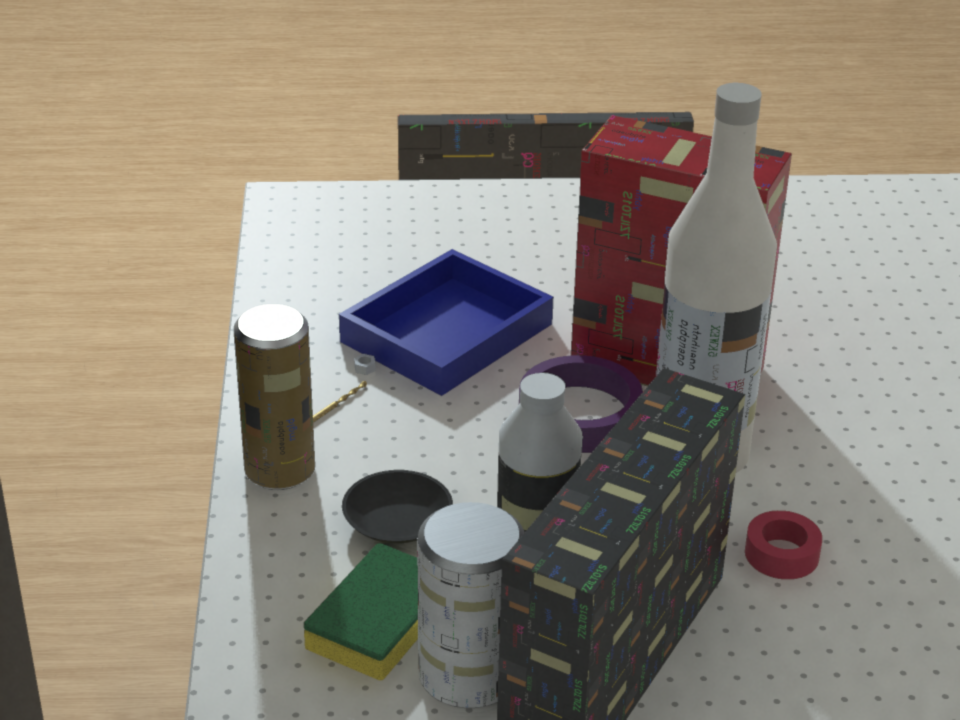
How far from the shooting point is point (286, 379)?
1.237m

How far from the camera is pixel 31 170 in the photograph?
3404 mm

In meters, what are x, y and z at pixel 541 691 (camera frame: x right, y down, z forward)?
(0.036, 0.196, 1.037)

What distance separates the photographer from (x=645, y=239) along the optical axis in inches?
52.64

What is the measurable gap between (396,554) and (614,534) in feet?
0.762

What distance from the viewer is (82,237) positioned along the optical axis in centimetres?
320.1

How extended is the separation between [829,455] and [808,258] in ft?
0.949

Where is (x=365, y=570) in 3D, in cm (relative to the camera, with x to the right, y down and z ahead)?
(-7.8, 14.2, 118.8)

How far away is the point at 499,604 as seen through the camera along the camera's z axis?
106.9 centimetres

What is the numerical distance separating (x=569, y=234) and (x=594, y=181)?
278 millimetres

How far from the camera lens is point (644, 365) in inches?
55.13

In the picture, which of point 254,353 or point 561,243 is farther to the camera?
point 561,243

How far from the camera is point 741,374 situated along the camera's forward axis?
1.264m

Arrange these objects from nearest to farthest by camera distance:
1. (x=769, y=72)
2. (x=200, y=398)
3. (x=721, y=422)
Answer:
(x=721, y=422), (x=200, y=398), (x=769, y=72)

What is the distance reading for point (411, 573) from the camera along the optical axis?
3.893ft

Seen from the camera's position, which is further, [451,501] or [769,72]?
[769,72]

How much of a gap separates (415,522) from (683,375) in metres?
0.238
